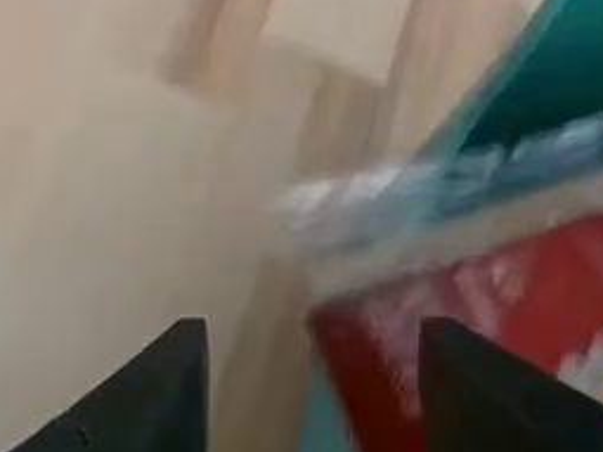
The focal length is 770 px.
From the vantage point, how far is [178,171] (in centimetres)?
20.5

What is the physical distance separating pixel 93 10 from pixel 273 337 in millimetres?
102

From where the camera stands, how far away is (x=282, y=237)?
21.1cm

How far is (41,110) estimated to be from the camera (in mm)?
196

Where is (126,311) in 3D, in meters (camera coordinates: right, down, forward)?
(-0.045, 0.022, 0.192)

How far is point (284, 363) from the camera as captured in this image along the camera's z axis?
0.667 feet

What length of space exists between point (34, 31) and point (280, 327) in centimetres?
10.3

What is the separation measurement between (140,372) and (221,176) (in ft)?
0.421

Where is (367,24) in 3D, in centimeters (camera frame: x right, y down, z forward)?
(2.0, -6.1, 23.5)

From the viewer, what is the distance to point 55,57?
20.0 cm

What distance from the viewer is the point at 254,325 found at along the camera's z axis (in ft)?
0.665

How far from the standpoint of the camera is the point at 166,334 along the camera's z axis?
0.319 ft

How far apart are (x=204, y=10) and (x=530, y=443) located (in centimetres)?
17.3

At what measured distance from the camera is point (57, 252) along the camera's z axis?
189mm

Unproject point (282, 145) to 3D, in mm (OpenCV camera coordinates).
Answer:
(-6, -23, 217)

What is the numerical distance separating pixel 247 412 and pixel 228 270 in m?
0.037

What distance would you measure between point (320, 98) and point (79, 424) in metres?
0.166

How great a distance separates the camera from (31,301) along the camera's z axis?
185 mm
